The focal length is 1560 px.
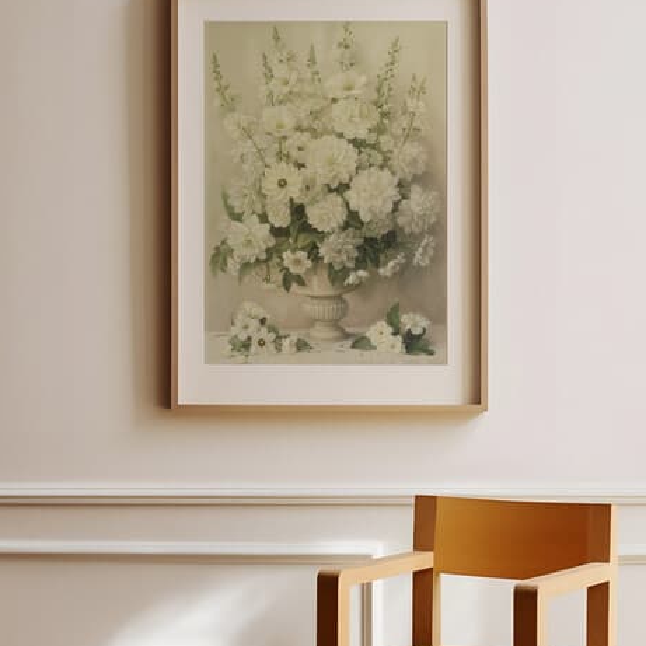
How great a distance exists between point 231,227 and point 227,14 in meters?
0.49

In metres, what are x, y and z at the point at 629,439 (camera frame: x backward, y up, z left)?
(-3.63, -0.27, -0.72)

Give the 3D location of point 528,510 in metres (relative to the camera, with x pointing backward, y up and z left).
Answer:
(-3.46, -0.42, -0.46)

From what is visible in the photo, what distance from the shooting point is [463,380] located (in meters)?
3.62

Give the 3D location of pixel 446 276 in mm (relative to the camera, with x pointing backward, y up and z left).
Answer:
(-3647, 108, -288)

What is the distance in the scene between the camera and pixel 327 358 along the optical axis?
363cm

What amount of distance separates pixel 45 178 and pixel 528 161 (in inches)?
44.5

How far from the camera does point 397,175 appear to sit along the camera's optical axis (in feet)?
12.0

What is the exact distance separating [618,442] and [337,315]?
0.72 meters

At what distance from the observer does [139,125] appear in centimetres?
367

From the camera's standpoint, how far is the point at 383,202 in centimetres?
366

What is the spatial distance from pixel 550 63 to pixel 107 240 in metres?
1.11

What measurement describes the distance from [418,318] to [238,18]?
81 cm

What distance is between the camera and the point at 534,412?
364cm

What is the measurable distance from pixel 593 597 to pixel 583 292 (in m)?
0.73

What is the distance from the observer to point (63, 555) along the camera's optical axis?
11.8 feet

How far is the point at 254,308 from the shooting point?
3.64 meters

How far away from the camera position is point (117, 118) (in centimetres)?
367
